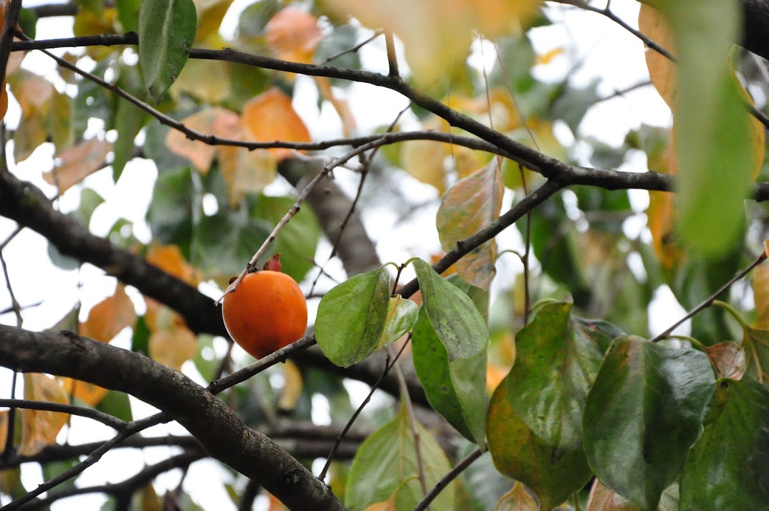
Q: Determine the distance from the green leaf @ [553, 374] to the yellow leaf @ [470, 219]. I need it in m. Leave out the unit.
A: 0.127
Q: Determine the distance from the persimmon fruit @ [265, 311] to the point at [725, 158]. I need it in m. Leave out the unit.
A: 0.326
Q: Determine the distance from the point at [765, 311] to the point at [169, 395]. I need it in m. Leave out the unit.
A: 0.441
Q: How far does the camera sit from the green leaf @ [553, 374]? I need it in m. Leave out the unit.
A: 0.631
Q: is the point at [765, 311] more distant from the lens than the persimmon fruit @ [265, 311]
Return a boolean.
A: True
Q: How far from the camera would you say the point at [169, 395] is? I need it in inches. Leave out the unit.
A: 21.2
